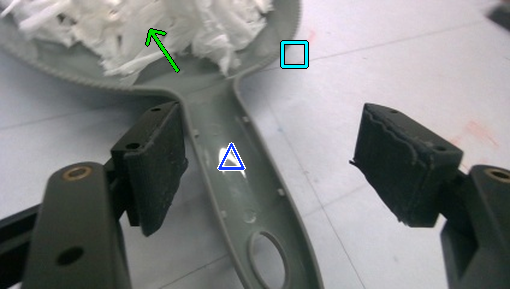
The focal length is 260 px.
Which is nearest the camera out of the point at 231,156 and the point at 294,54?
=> The point at 231,156.
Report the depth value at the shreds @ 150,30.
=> 4.3 inches.
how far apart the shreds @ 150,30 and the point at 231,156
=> 2.5 inches.
